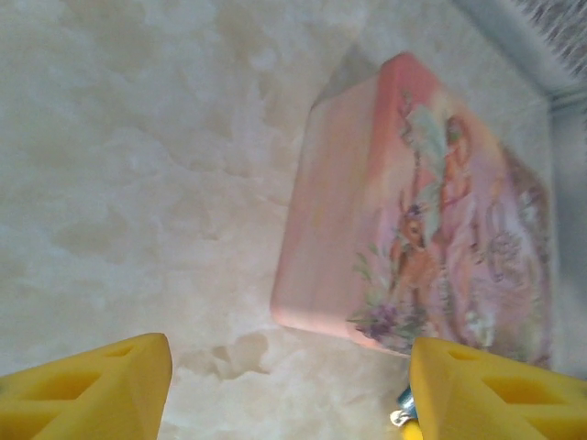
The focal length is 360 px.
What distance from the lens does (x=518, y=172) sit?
0.307 metres

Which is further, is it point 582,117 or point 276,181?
point 582,117

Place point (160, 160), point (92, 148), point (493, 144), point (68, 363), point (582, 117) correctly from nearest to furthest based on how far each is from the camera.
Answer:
point (68, 363) < point (92, 148) < point (160, 160) < point (493, 144) < point (582, 117)

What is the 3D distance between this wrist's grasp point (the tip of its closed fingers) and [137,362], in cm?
3.8

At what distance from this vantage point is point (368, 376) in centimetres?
29.2

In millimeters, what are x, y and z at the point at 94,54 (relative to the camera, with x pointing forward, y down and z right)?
(191, -90, -103)

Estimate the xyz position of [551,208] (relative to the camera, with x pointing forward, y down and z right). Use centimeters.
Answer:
(61.0, -2.5, 45.2)

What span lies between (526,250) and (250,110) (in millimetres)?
253

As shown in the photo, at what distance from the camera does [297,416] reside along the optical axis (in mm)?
246

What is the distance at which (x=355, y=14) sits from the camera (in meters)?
0.331

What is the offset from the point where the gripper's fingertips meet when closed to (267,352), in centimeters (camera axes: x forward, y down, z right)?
(14.3, 5.1, -1.4)

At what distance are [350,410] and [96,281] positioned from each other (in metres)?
0.208

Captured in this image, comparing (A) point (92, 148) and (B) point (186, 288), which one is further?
(B) point (186, 288)

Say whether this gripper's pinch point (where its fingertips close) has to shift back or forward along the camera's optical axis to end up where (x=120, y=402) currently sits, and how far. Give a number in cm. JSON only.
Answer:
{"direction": "back", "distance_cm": 2.5}

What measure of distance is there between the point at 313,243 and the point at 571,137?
701 mm

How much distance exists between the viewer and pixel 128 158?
0.644ft

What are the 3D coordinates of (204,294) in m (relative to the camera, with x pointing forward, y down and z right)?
(0.215, 0.043, -0.049)

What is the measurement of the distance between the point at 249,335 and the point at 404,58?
0.196 metres

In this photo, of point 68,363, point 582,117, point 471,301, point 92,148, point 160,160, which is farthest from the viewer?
point 582,117

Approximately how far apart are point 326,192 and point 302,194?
0.090 ft

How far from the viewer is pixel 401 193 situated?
0.202 metres

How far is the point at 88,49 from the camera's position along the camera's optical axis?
18.9 centimetres

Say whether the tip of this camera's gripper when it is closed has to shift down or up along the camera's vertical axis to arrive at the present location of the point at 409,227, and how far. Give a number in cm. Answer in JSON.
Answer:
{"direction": "up", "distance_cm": 3.2}

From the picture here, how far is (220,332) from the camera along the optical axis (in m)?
0.218

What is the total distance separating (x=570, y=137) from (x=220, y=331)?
0.764 meters

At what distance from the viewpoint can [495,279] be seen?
0.858ft

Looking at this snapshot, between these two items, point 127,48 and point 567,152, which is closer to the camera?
point 127,48
